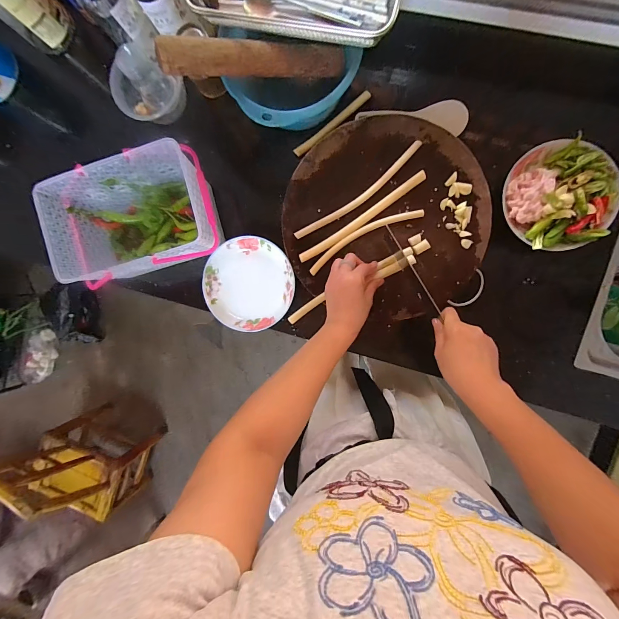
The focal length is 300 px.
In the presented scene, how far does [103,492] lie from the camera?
3.890ft

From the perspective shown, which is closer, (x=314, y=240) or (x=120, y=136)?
(x=314, y=240)

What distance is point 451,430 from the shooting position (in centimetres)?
50.0

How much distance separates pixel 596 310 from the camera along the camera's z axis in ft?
1.76

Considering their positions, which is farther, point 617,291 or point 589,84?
point 617,291

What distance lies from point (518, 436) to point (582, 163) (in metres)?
0.45

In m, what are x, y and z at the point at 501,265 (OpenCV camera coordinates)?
(0.338, -0.077, 0.527)

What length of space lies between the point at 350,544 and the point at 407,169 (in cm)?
51.9

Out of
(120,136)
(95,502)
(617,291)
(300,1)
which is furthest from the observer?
(95,502)

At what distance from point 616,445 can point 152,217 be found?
170.6 cm

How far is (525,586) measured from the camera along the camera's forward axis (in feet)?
0.63

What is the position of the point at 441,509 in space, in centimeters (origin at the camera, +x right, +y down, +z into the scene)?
(10.7, 16.1, 24.2)

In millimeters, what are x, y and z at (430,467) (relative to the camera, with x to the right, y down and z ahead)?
(135, 177, 336)

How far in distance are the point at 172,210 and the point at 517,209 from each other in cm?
59.9

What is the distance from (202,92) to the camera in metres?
0.59

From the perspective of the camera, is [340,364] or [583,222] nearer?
[583,222]

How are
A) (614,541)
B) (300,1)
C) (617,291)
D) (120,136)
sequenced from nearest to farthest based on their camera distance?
(614,541) < (300,1) < (617,291) < (120,136)

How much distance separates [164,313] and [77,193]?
96.2 centimetres

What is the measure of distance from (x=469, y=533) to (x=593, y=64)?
0.69 m

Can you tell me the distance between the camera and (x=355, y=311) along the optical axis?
455 mm

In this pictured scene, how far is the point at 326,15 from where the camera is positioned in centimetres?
42.8

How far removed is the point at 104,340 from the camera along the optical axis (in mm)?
1510

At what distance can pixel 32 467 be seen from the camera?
1.06 m
